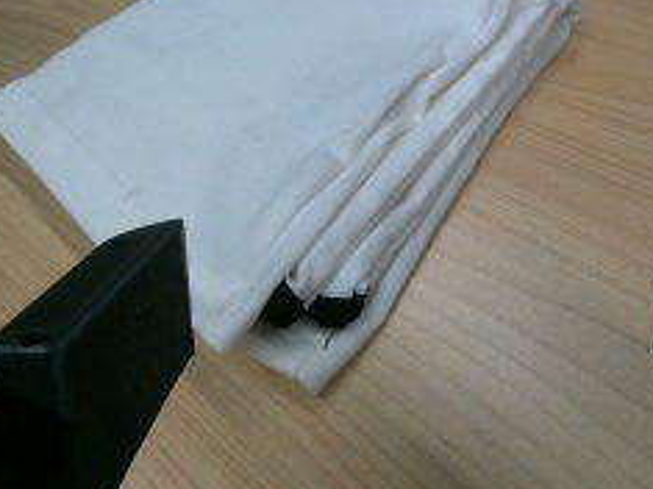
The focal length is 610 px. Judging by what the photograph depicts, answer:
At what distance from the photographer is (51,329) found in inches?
2.70

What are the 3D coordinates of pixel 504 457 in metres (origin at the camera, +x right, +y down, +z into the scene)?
(0.044, 0.053, 0.149)

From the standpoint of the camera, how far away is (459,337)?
0.169m

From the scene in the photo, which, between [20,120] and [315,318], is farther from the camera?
[20,120]

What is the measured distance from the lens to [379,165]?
0.185 metres

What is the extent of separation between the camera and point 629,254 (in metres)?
0.173

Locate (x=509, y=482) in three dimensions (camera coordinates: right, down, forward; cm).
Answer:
(4.5, 5.7, 14.6)

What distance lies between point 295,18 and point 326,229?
0.105m

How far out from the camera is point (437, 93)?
19.6 cm

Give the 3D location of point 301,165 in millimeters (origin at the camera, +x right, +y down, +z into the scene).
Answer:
(-7, -25, 187)

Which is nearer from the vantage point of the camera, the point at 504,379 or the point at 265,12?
the point at 504,379

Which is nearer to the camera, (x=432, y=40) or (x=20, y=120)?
(x=432, y=40)

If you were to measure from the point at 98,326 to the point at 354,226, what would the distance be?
0.355 feet

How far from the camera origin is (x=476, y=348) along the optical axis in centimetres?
16.6

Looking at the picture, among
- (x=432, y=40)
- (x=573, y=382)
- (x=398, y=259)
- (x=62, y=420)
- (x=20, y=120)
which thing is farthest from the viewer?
(x=20, y=120)

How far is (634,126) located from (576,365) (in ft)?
0.305

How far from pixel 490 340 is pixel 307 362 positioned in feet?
0.167

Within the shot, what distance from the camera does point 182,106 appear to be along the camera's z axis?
8.71 inches

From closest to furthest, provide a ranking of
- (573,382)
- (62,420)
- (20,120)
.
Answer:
(62,420), (573,382), (20,120)

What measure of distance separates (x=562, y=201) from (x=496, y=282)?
1.46 inches

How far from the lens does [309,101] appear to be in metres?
0.207

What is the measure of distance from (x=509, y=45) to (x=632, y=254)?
0.082 metres

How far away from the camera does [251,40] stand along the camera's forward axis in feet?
0.766
